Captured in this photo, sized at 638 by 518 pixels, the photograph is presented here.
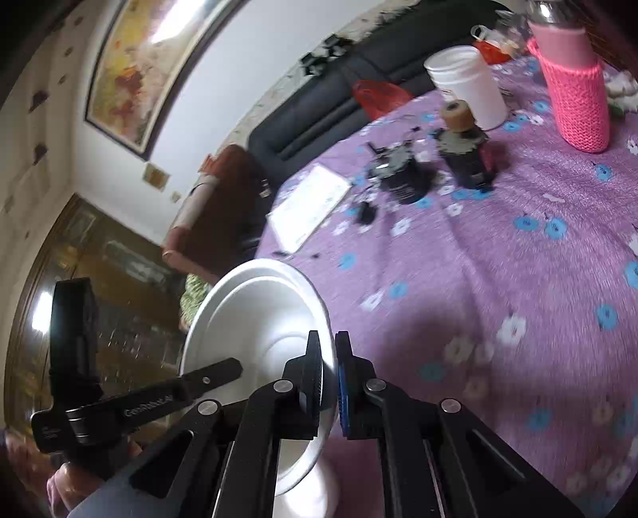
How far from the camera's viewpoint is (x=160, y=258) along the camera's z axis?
2.820 m

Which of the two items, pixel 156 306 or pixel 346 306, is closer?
pixel 346 306

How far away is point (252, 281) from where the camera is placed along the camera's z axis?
0.162 metres

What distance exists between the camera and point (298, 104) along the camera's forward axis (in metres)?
1.124

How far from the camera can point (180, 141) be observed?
1562mm

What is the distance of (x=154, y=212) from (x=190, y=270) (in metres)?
1.835

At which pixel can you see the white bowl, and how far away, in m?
(255,319), 0.172 m

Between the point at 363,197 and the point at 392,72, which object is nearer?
the point at 363,197

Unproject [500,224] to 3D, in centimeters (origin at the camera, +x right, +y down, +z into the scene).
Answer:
(16.3, -4.6, 18.4)

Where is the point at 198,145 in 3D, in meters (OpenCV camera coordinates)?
(-1.035, -1.054, 1.616)

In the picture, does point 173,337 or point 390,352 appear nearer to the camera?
point 390,352

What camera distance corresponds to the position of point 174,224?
3.935 ft

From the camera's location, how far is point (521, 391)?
11.8cm

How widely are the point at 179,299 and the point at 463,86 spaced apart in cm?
352.3

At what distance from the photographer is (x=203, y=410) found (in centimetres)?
6.2

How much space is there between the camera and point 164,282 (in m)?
2.798

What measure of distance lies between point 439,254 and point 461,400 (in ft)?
0.454

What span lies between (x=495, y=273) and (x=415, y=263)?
86 millimetres
